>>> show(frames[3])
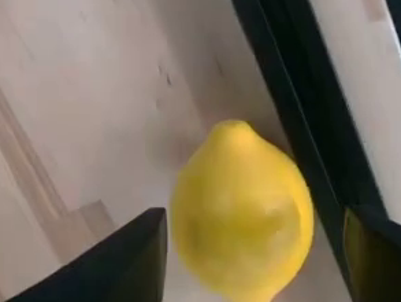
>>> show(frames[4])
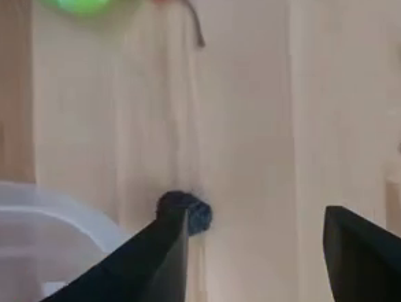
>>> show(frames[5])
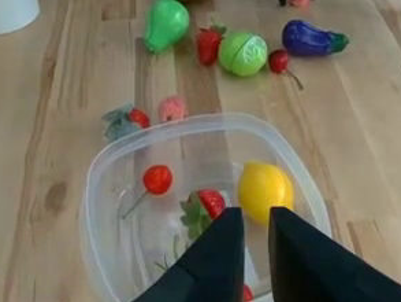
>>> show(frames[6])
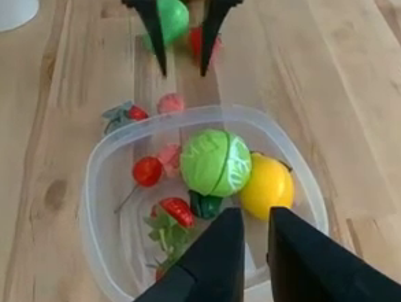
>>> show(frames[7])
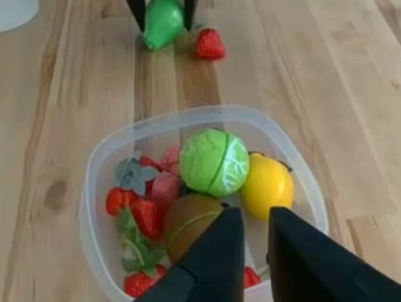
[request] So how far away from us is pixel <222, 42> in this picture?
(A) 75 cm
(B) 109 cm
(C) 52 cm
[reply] C
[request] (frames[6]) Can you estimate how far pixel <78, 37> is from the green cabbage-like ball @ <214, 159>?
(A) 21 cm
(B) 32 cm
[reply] B
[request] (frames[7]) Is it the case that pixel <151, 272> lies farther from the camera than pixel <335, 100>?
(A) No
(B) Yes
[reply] A
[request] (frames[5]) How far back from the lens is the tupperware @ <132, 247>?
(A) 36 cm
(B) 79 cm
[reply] A
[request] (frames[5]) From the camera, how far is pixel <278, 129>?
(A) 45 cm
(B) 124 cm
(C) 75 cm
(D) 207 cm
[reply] A
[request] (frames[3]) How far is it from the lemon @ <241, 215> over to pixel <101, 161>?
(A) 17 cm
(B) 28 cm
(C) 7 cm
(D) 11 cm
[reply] C
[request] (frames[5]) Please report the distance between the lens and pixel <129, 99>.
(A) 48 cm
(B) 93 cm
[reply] A
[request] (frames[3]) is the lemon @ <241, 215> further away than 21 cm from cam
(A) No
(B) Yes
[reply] A
